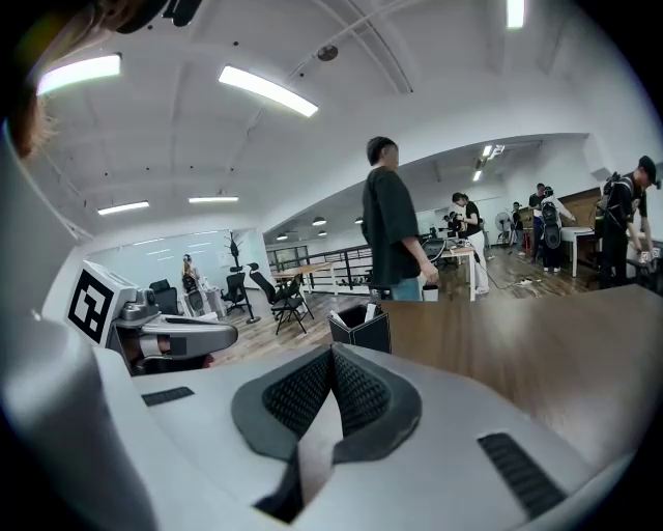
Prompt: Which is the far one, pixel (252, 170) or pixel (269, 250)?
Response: Pixel (269, 250).

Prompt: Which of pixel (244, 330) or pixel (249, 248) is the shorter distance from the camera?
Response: Pixel (244, 330).

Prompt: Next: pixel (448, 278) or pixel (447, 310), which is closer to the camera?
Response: Pixel (447, 310).

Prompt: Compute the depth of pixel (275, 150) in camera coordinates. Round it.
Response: 310 centimetres.

